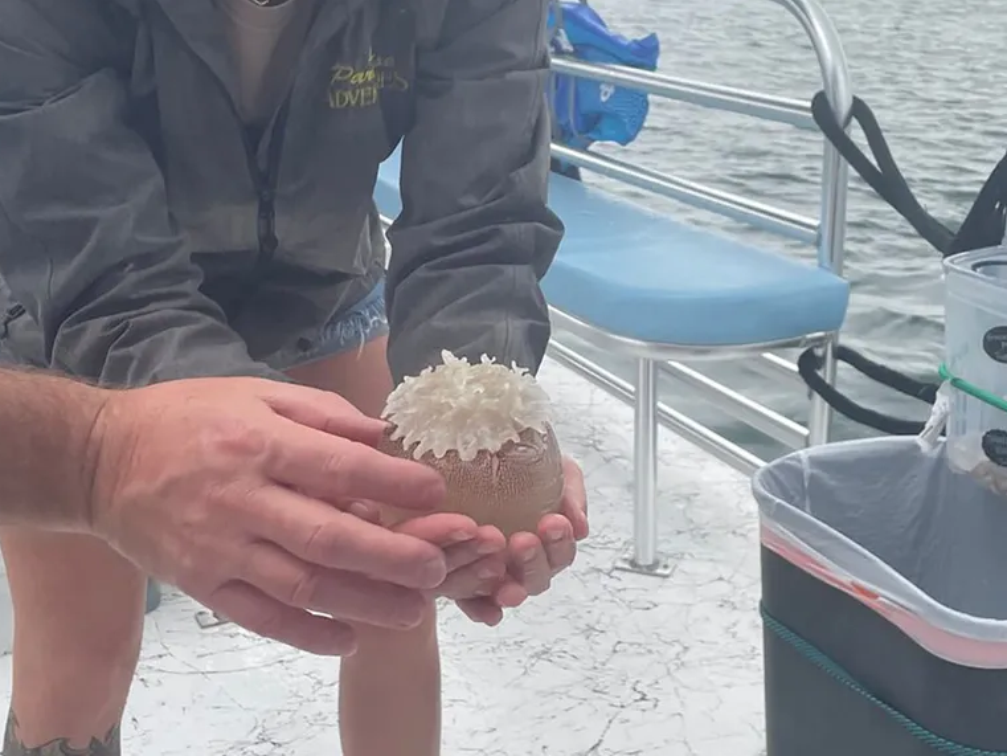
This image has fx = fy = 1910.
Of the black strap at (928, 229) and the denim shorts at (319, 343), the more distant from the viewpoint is the black strap.
